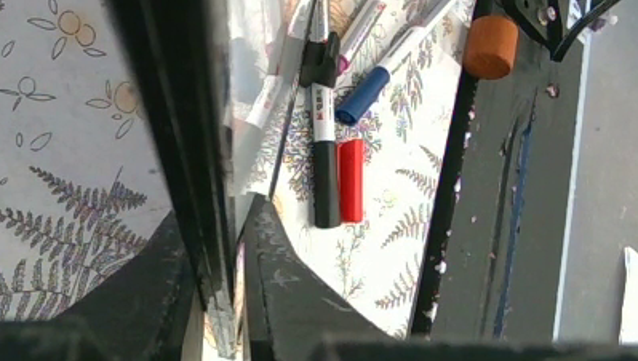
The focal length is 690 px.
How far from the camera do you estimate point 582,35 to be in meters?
0.56

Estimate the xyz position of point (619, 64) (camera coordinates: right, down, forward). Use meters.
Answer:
(0.249, -0.099, 0.605)

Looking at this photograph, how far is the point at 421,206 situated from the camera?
396 mm

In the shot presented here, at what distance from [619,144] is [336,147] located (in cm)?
33.7

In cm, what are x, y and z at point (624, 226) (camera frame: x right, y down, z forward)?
(23.4, 3.3, 57.2)

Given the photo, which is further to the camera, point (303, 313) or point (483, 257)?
point (483, 257)

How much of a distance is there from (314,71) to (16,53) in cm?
14.2

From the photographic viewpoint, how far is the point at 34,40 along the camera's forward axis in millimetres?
240

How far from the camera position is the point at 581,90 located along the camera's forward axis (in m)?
0.55

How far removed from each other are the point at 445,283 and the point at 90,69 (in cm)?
23.7

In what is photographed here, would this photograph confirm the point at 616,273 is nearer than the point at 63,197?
No

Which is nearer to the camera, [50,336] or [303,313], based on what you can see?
[50,336]

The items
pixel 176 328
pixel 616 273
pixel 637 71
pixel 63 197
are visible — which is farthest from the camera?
pixel 637 71

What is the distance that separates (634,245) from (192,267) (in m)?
0.55

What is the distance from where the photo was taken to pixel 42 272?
236 millimetres

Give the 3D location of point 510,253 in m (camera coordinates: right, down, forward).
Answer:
(0.117, 0.044, 0.453)

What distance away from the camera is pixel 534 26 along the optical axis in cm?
48.9

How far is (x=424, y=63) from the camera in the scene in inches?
16.23

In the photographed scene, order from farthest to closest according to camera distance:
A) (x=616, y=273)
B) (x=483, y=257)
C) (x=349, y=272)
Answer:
(x=616, y=273) > (x=483, y=257) > (x=349, y=272)

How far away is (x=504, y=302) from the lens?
440 millimetres

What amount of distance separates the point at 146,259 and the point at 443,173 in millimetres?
330

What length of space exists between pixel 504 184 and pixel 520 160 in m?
0.03

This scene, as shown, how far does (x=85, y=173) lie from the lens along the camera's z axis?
25.1cm
